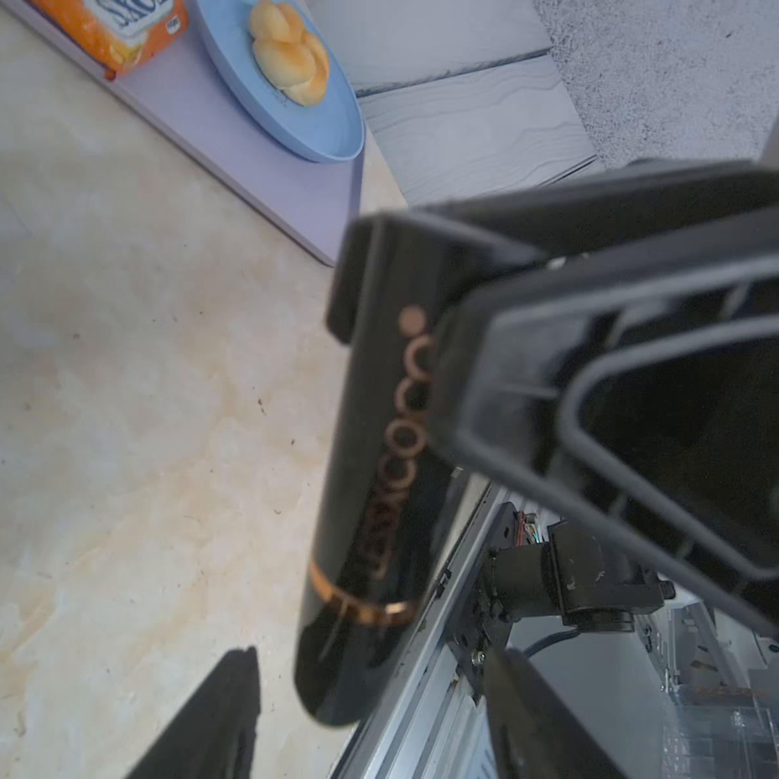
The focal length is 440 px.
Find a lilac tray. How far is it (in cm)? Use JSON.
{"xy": [174, 90], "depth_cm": 32.7}
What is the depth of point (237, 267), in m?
0.33
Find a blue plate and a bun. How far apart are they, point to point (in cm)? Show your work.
Blue plate: at (321, 144), depth: about 44.1 cm
Bun: at (287, 60), depth: about 40.1 cm
Offset across the image: about 5.7 cm
Depth offset = 44.1 - 40.1 = 4.0 cm
Straight-line distance = sqrt(offset across the image^2 + depth offset^2) = sqrt(5.7^2 + 4.0^2) = 7.0 cm
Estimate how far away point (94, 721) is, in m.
0.19
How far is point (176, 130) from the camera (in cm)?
30.9
